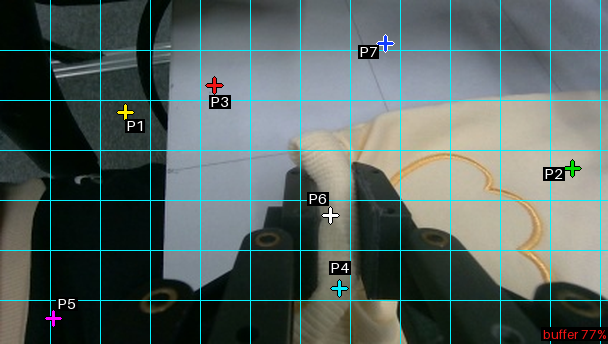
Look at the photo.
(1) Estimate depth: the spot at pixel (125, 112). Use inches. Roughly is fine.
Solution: Approximately 38 inches.
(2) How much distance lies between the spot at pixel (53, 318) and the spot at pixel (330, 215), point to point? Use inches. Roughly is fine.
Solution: That's roughly 8 inches.
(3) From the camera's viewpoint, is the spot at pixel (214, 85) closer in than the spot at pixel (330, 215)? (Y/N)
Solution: N
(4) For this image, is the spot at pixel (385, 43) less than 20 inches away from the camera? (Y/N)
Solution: Y
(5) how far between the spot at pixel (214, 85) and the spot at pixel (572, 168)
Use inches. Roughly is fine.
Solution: Looks like 7 inches.
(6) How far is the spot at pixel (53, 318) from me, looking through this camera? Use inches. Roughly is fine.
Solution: About 7 inches.
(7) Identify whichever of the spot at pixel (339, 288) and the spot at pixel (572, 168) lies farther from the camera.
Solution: Looks like the spot at pixel (572, 168).
